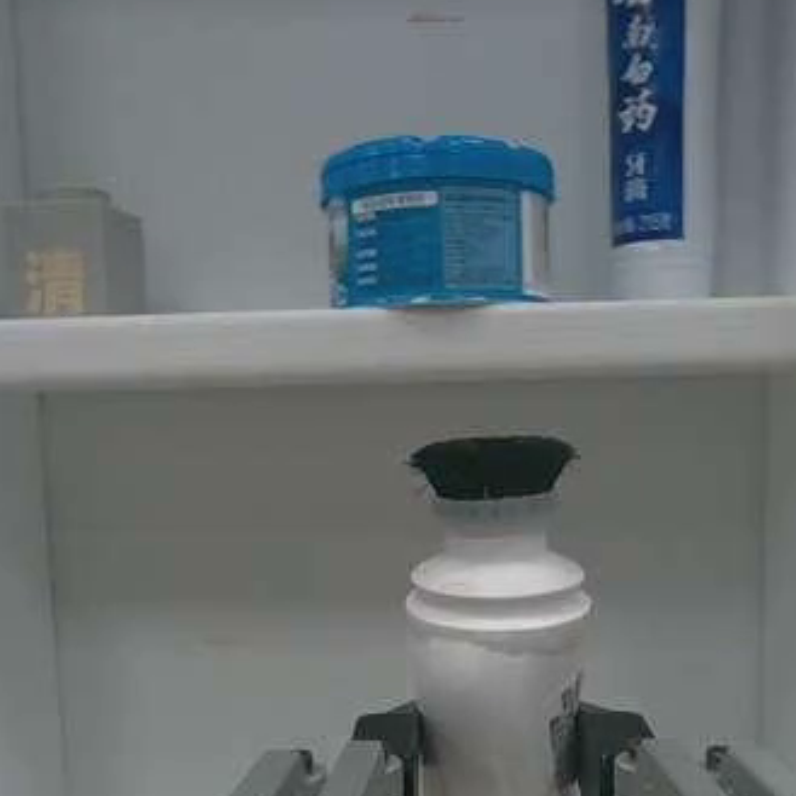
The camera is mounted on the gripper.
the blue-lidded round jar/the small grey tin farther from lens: The small grey tin.
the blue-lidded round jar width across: 6 centimetres.
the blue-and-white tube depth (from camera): 30 centimetres.
